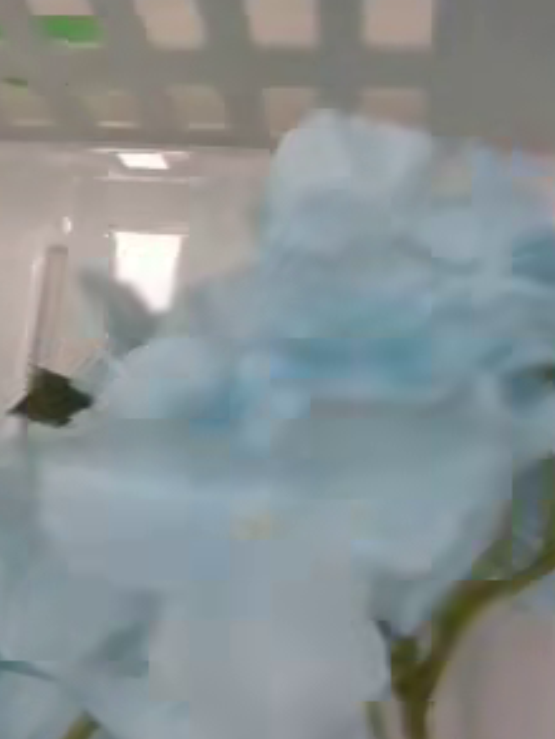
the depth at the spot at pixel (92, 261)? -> Around 28.2 centimetres
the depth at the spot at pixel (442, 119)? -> Around 24.8 centimetres
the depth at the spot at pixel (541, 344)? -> Around 17.1 centimetres
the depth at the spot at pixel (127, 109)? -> Around 26.4 centimetres
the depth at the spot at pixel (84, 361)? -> Around 28.0 centimetres
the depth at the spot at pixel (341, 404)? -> Around 16.5 centimetres
